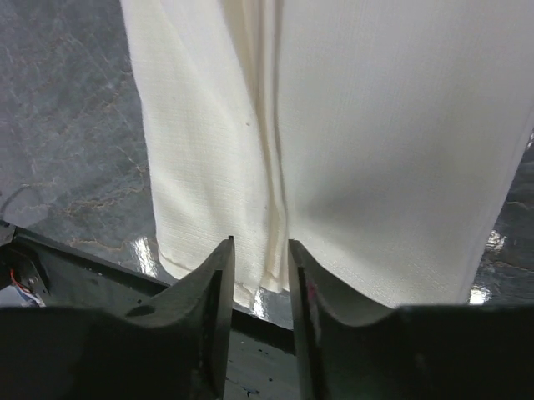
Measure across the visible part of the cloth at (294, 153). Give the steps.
Actual size ≈ 17.0 cm
Endpoints: (148, 153), (521, 153)
Size in the image = 521 - 148 = 373 px
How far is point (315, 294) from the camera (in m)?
0.084
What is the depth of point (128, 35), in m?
0.166
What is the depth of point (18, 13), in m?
0.210
